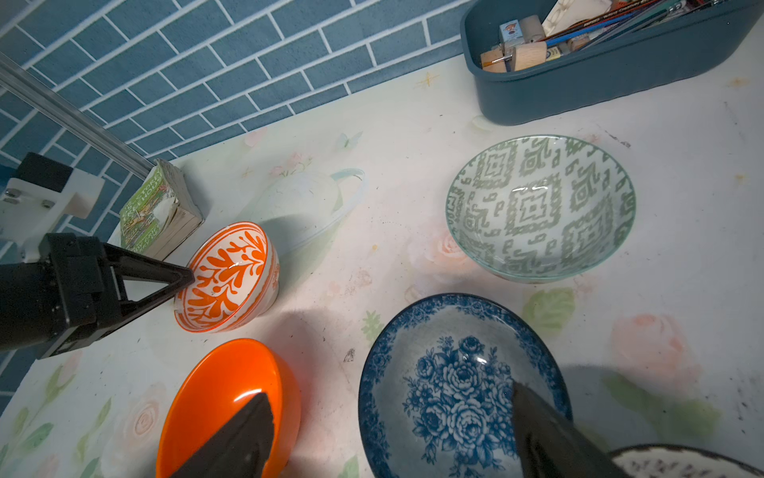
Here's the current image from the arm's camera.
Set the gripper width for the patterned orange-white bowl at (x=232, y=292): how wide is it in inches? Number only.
4.6
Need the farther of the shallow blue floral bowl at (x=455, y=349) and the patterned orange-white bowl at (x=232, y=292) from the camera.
patterned orange-white bowl
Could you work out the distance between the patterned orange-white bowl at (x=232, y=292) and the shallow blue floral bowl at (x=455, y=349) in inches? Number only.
9.5
